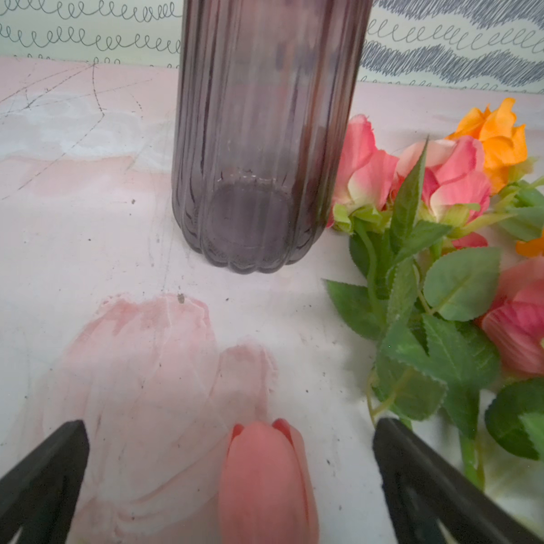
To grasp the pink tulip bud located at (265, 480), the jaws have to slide right.
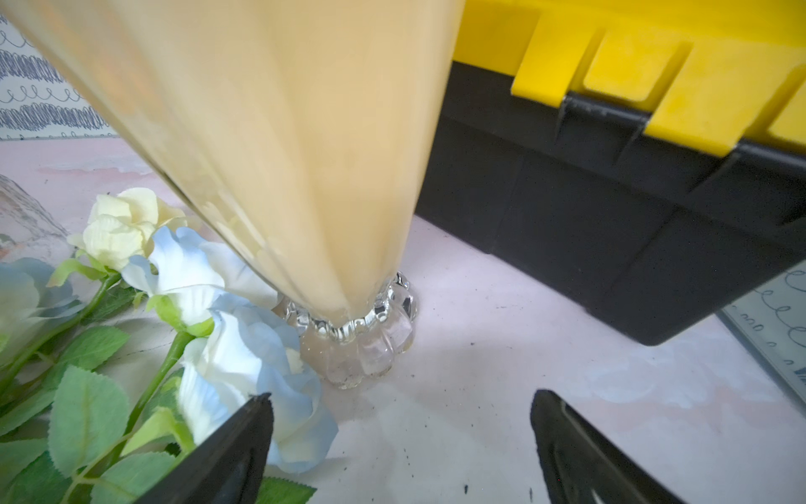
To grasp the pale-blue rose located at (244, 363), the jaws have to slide left.
